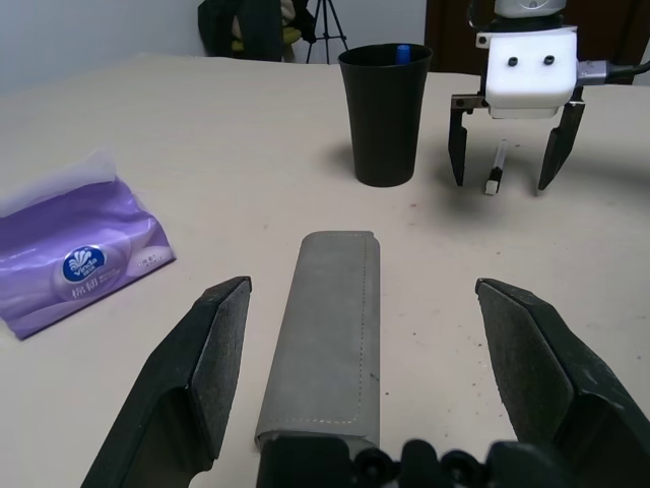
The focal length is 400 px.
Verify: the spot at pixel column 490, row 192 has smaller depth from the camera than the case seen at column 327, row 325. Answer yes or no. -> no
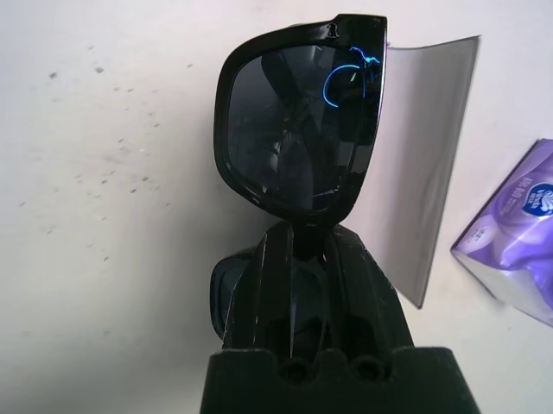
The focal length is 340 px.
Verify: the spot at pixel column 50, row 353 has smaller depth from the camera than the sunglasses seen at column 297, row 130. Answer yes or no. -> no
